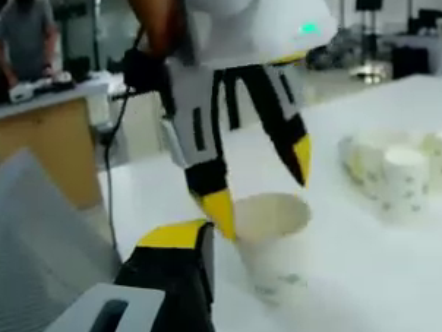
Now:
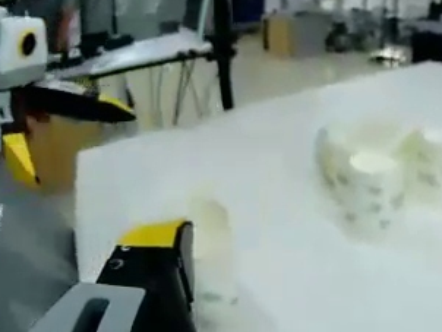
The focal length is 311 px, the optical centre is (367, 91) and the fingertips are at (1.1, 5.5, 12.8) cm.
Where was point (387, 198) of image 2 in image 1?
[419, 185]
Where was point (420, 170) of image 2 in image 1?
[439, 163]
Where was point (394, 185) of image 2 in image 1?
[423, 174]
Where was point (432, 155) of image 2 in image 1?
out of view
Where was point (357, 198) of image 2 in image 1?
[392, 188]
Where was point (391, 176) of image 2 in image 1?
[420, 166]
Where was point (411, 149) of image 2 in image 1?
[429, 147]
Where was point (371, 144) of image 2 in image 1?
[395, 142]
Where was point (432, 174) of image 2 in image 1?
out of view
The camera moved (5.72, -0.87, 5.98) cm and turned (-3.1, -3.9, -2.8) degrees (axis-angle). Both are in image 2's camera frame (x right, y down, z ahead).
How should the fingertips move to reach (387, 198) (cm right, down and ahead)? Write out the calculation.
Match in image 1: (419, 185)
Lens distortion: small
Without the rotation = (419, 185) rotated by (3.1, 3.9, 2.8) degrees = (436, 171)
Shift in x = 436 - 387 = 49 px
Pixels from centre = 436 - 367 = 69 px
Depth = (focal length * move right - pixels from centre * move ahead) / shift = (311 * 5.72 - 69 * 5.98) / 49 = (1778.92 - 412.62) / 49 = 1366.3 / 49 = 27.9 cm
Right of the camera: about 1.9 cm
Down from the camera: about 10.1 cm
Offset = (right, down, depth) - fingertips = (1.9, 10.1, 27.9) - (1.1, 5.5, 12.8) = (0.8, 4.6, 15.1) cm
Between the fingers? no
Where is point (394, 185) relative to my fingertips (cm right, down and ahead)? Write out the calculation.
Match in image 1: (423, 174)
Lens distortion: small
Without the rotation = (423, 174) rotated by (3.1, 3.9, 2.8) degrees = (441, 160)
Shift in x = 441 - 394 = 47 px
Pixels from centre = 441 - 367 = 74 px
Depth = (focal length * move right - pixels from centre * move ahead) / shift = (311 * 5.72 - 74 * 5.98) / 47 = (1778.92 - 442.52) / 47 = 1336.4 / 47 = 28.4 cm
Right of the camera: about 2.6 cm
Down from the camera: about 8.9 cm
Offset = (right, down, depth) - fingertips = (2.6, 8.9, 28.4) - (1.1, 5.5, 12.8) = (1.5, 3.4, 15.6) cm
Between the fingers? no
